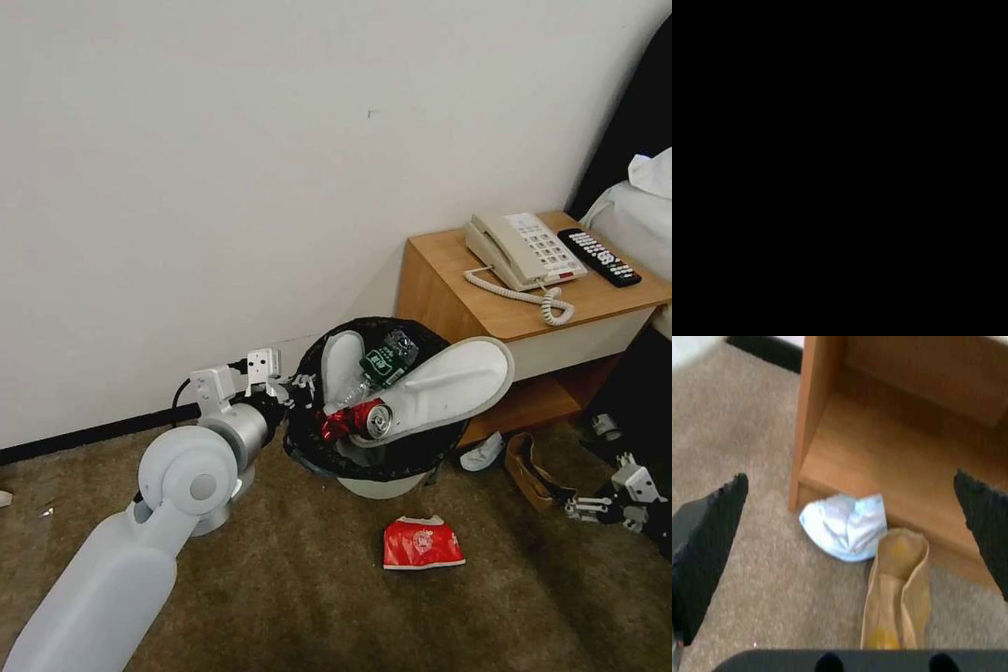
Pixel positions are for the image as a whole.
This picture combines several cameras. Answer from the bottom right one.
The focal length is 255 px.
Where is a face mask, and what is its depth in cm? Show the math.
Position in the image: (845, 526)
Edges: (803, 528), (887, 528)
Apparent size = 887 - 803 = 84 px
Physical size ~ 12.9 cm
Distance from the camera = focal length * physical size / apparent size = 255 * 12.9 / 84 = 39.2 cm
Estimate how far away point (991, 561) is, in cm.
9.8
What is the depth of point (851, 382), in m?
0.563
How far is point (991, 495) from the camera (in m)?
0.098
